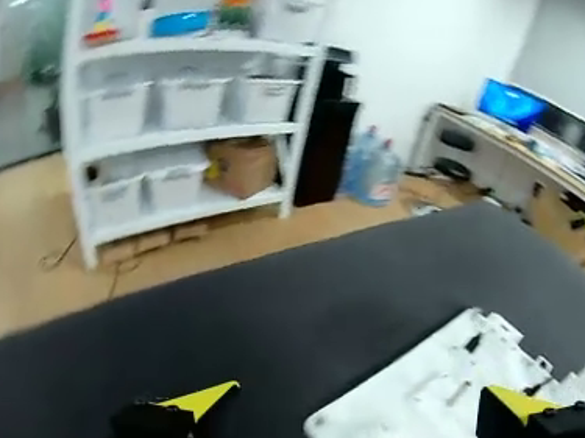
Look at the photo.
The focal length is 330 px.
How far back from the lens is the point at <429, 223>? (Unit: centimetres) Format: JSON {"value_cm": 61.6}
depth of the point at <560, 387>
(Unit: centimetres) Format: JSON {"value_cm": 26.8}
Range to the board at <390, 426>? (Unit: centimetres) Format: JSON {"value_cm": 24.5}
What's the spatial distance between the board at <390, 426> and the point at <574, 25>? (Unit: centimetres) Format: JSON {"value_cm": 379.4}
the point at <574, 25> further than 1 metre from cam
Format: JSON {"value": true}
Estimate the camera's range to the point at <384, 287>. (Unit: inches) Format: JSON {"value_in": 16.8}
